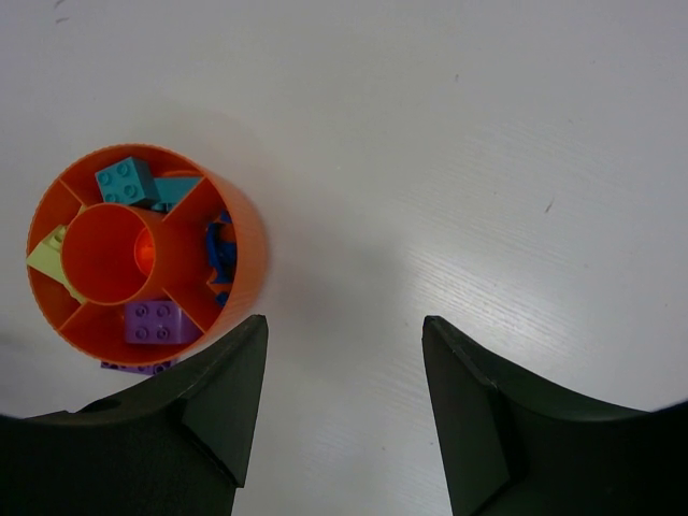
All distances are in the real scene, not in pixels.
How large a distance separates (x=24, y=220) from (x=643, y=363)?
0.553m

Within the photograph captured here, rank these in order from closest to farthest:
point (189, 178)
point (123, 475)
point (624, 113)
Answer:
1. point (123, 475)
2. point (189, 178)
3. point (624, 113)

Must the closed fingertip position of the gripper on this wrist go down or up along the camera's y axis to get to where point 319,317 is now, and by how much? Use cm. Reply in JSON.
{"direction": "down", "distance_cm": 2.5}

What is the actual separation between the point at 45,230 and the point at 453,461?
0.308 metres

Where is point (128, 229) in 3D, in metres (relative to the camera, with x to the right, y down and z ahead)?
(-0.159, -0.024, 0.300)

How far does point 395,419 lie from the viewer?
357 millimetres

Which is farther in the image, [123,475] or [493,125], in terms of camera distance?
[493,125]

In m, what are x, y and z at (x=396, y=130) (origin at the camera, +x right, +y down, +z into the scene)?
(0.038, -0.113, 0.359)

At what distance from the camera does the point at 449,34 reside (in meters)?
0.355

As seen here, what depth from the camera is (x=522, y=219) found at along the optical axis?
350 mm

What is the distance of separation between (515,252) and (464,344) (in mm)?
264

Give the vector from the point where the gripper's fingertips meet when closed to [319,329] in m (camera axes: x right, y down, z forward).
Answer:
(-0.025, 0.035, 0.214)

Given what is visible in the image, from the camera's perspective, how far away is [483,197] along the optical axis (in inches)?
13.89

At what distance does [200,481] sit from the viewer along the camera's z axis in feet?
0.270

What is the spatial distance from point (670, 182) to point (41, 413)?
22.85 inches

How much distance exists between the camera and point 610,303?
34.4 cm

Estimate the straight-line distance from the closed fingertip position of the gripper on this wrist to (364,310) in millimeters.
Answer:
212

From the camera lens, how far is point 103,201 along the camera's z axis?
303 millimetres

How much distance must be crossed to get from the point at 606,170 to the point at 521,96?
0.093 m

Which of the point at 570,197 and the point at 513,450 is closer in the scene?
the point at 513,450

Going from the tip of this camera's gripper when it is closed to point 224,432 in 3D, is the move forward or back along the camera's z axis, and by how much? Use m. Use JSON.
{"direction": "back", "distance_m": 0.052}

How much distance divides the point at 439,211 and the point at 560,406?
29.7 centimetres

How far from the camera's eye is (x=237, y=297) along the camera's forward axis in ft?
0.974

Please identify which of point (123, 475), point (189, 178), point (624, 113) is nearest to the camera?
point (123, 475)

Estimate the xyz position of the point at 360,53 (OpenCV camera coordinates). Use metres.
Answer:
(0.008, -0.180, 0.361)

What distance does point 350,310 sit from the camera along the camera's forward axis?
0.361 m
